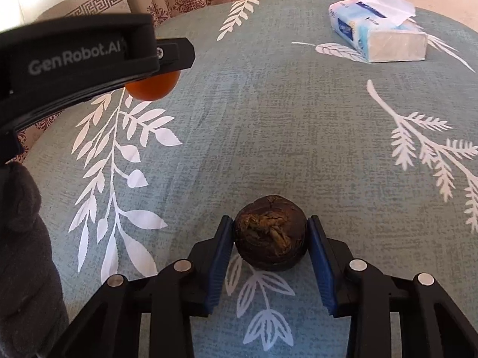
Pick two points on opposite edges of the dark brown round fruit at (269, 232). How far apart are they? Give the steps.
Actual size ≈ 4.0 cm
Endpoints: (268, 195), (272, 271)
Size in the image = sqrt((272 - 268)^2 + (271 - 195)^2) = 76 px
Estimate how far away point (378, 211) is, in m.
0.13
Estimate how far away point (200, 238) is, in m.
0.14
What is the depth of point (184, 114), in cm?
22.5
